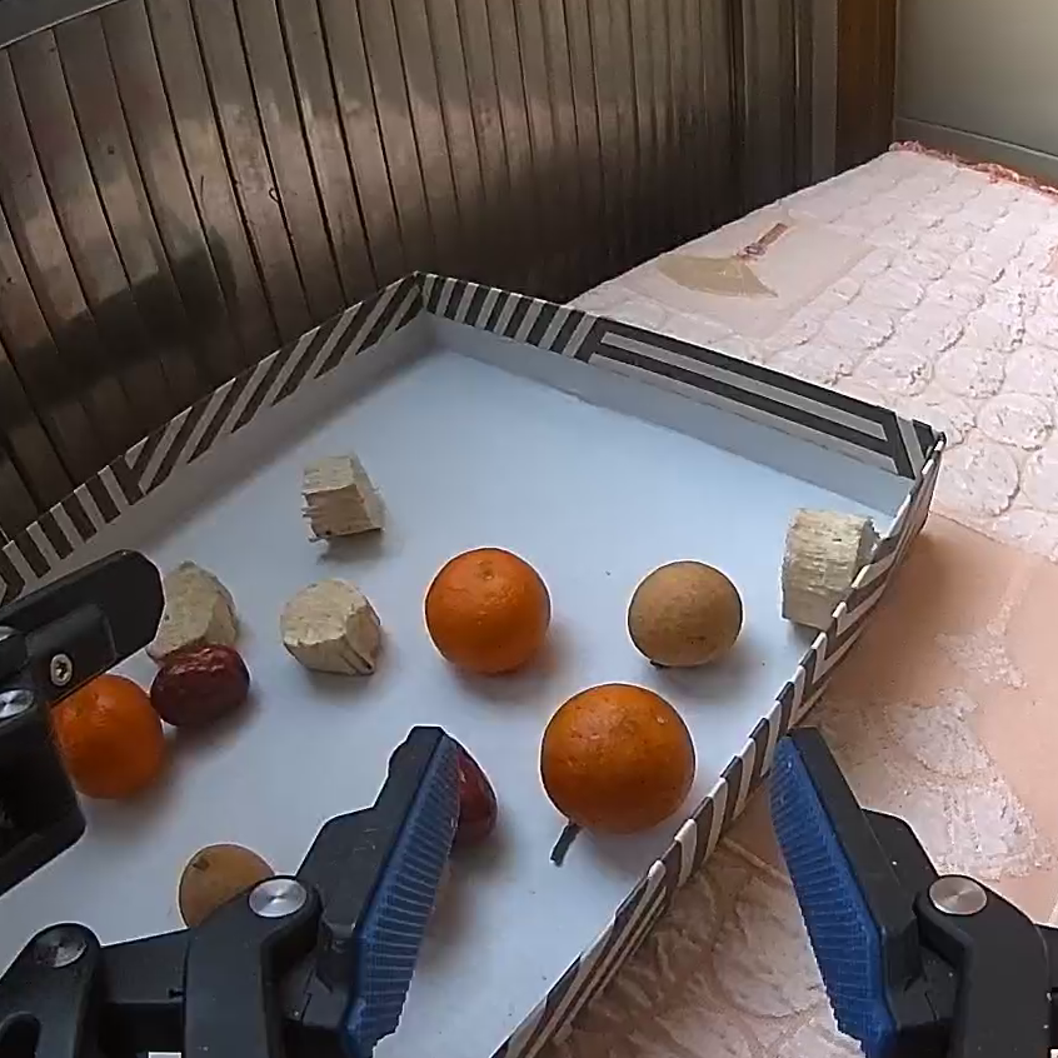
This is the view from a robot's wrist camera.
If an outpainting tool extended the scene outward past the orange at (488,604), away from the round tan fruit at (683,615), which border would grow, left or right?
left

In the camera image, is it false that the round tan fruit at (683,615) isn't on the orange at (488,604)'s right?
yes

